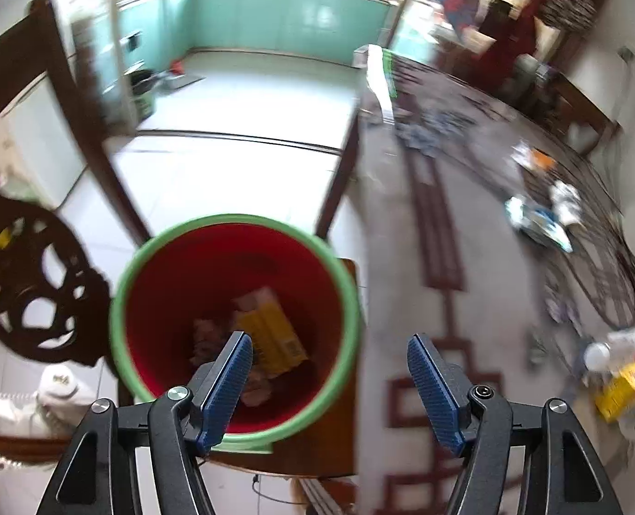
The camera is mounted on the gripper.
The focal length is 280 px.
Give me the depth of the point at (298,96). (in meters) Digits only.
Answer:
1.659
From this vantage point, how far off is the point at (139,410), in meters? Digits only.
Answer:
0.068
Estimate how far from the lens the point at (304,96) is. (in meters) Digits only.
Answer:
1.671
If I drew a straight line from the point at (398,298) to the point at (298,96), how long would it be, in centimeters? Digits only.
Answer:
182.8
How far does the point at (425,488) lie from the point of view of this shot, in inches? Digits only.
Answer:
5.2
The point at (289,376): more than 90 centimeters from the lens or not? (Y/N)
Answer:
N
